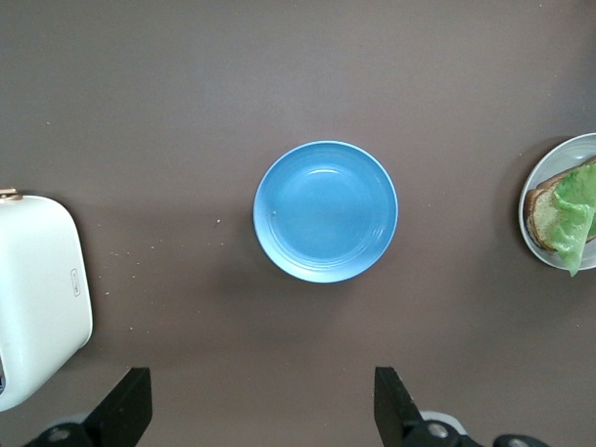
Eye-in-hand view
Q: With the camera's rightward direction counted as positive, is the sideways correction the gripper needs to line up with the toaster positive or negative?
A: negative
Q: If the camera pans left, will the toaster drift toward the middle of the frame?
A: yes
